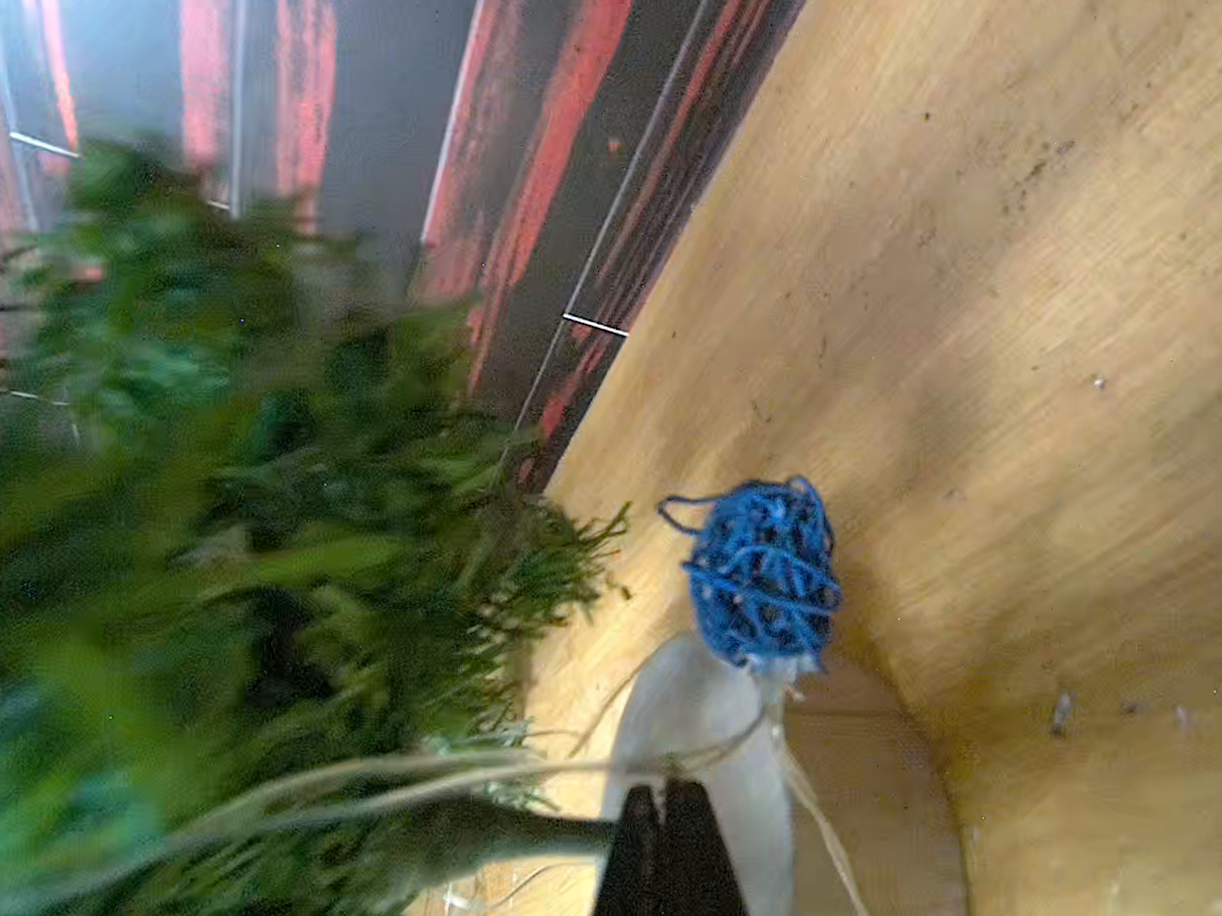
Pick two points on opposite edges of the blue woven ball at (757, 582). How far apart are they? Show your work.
True span ≈ 3.5 cm
Edges: (692, 595), (831, 568)
Span in the image = √((831 - 692)² + (595 - 568)²) = 142 px
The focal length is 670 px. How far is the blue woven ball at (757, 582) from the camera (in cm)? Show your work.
Depth = focal length · true span / span in the image = 670 · 3.5 / 142 = 16.5 cm
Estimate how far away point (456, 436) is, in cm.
10.6
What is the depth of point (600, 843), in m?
0.17
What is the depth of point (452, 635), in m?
0.14
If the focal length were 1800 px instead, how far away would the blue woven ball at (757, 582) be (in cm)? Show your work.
Depth = focal length · true span / span in the image = 1800 · 3.5 / 142 = 44.4 cm
